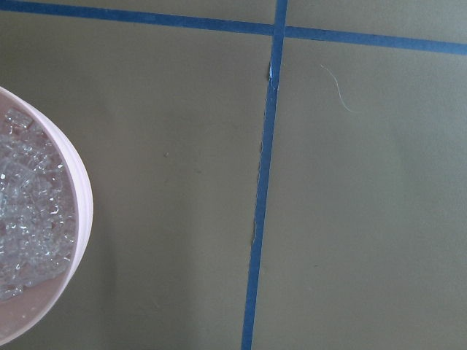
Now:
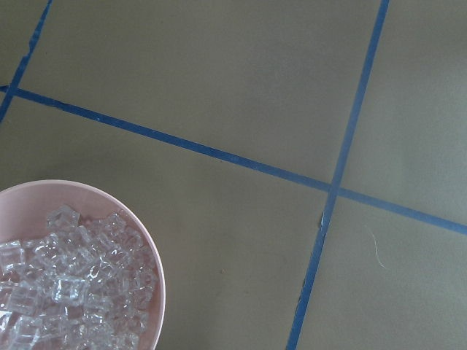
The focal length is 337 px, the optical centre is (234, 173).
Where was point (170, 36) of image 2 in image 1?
out of view
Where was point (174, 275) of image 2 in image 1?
[112, 171]
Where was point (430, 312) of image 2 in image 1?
[410, 150]
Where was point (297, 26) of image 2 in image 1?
out of view
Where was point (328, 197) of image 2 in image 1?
[273, 41]
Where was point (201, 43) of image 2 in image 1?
out of view
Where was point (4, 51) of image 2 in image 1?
out of view
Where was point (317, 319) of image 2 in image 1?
[283, 183]
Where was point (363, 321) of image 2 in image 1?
[334, 176]
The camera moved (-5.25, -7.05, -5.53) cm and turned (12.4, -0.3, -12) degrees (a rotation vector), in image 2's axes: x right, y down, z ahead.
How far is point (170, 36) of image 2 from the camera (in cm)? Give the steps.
In image 1: out of view, so can't triangulate
Depth ≈ 42.0 cm
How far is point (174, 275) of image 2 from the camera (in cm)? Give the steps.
In image 1: (112, 171)
Lens distortion: small
Corrected for the turn = (112, 171) rotated by (-12.4, 0.3, 12) degrees = (108, 219)
Shift in x = 108 − 174 = -66 px
Pixels from centre = 108 − 234 = -126 px
Depth = (focal length × move right − pixels from centre × move ahead) / shift = (337 × (-5.25) − (-126) × (-5.53)) / (-66) = (-1769.25 − 696.78) / (-66) = -2466.03 / (-66) = 37.4 cm
